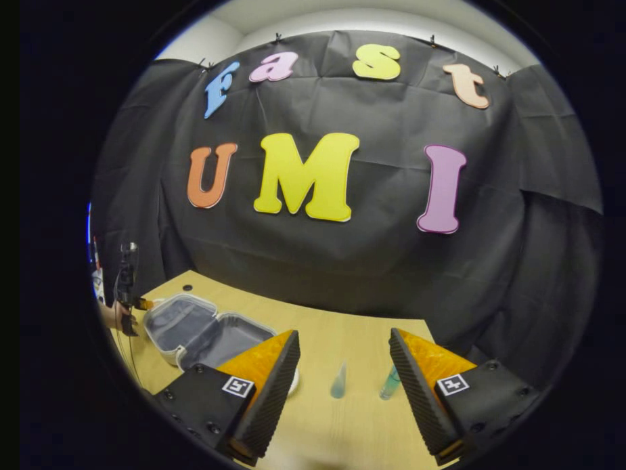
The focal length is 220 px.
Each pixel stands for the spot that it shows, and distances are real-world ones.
(1) The spot at 363,105 and the spot at 202,286: distance?
Solution: The distance is about 1016 mm.
(2) what is distance of the spot at 363,105 to the camera
Solution: It's roughly 642 mm from the lens.
(3) Distance of the spot at 452,214 from the lens?
Solution: Roughly 628 mm.
(4) Relative to the camera, is the spot at 202,286 farther off than the spot at 382,231?
Solution: yes
(5) Does the spot at 199,342 fall at a range of less than 310 mm from the camera?
Solution: no
(6) Estimate depth: the spot at 346,238.
Solution: It's 734 mm away.
(7) Less than 2000 mm between the lens and the spot at 191,238?
Solution: yes
